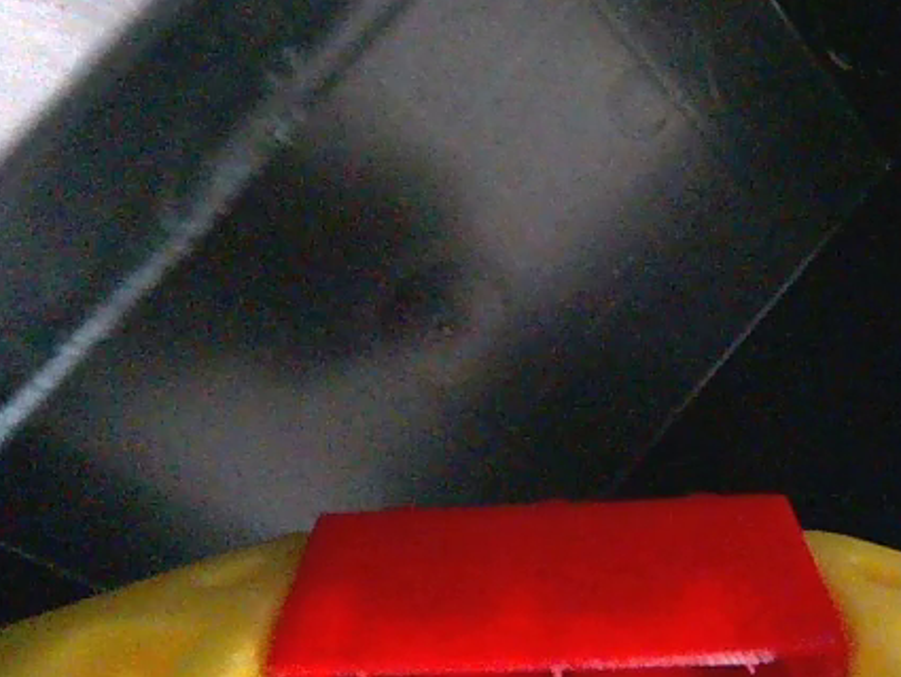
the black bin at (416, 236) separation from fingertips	6 cm
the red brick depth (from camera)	7 cm
